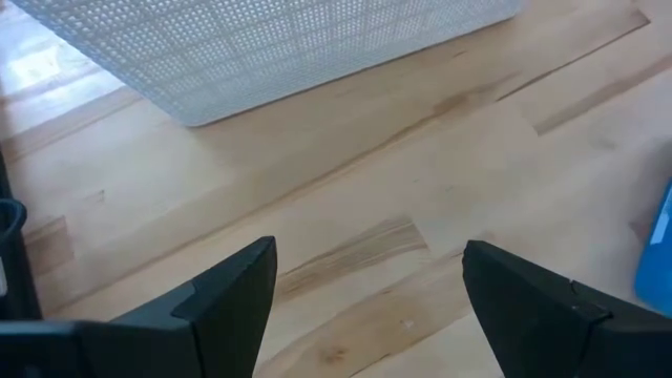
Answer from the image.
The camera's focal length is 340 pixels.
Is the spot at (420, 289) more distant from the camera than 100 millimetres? yes
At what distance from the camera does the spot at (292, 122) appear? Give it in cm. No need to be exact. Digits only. 30
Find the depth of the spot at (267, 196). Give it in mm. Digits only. 279
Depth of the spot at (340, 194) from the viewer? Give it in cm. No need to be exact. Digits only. 28
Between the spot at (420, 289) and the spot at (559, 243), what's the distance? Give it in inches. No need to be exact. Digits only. 4
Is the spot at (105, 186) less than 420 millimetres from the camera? yes
